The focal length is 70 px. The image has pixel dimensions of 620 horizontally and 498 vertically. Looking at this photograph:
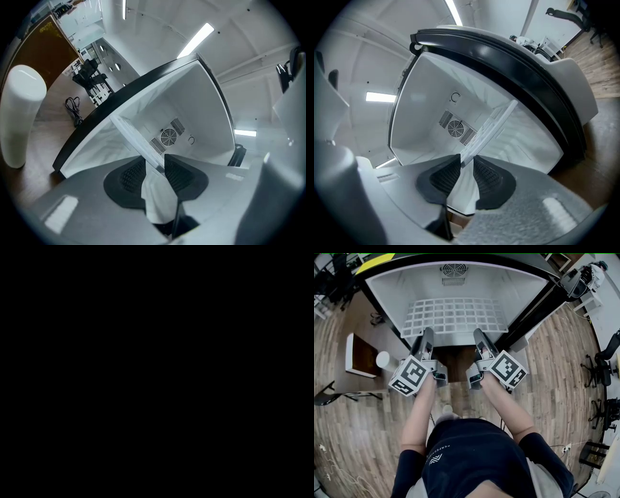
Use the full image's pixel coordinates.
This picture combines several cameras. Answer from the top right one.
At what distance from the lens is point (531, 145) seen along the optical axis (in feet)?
0.556

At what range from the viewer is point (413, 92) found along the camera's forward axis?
0.174 meters

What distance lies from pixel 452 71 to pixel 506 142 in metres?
0.322

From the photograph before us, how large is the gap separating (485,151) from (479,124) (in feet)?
0.423

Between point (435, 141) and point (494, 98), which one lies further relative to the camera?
point (435, 141)

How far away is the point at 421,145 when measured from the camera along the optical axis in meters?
0.312

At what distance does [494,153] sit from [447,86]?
14.11 inches

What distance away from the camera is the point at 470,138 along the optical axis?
0.326 meters

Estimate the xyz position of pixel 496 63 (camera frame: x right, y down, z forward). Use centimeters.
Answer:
(3.3, -6.5, 6.7)

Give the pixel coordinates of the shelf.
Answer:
(491, 125)

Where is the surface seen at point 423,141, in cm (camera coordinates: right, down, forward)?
(-23.4, 10.9, 33.8)

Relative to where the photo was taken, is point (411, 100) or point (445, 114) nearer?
point (411, 100)

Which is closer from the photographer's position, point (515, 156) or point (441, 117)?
point (515, 156)

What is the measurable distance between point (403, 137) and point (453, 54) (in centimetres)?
32.3

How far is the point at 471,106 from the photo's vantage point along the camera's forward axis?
1.013ft

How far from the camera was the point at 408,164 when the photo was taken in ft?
0.676

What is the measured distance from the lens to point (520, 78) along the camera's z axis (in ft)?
0.205

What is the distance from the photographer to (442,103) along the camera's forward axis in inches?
12.74
